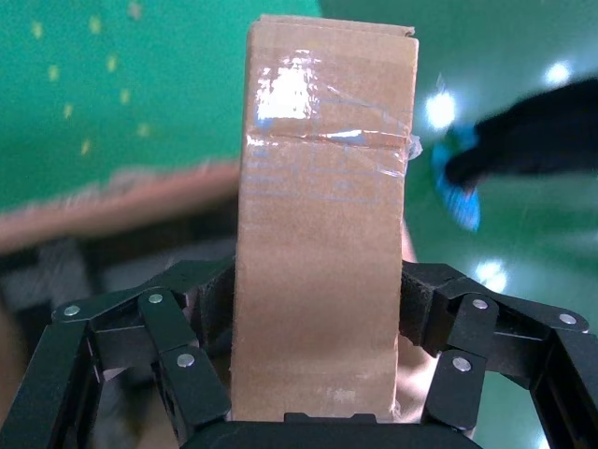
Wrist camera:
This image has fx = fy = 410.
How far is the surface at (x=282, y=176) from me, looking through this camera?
12.2 centimeters.
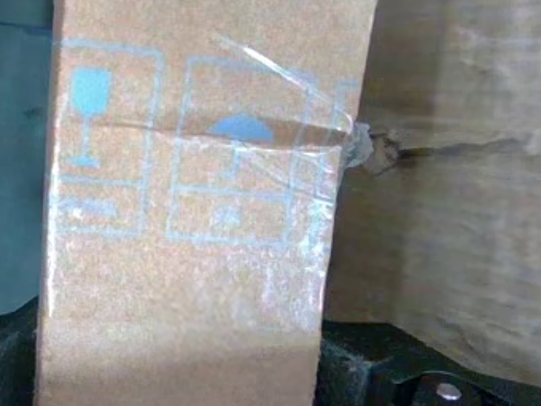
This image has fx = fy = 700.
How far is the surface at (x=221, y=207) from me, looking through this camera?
12.3 centimeters.
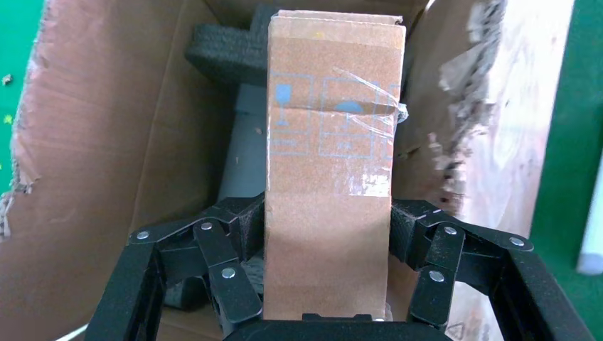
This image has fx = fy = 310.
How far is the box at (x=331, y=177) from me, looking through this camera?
12.5 centimeters.
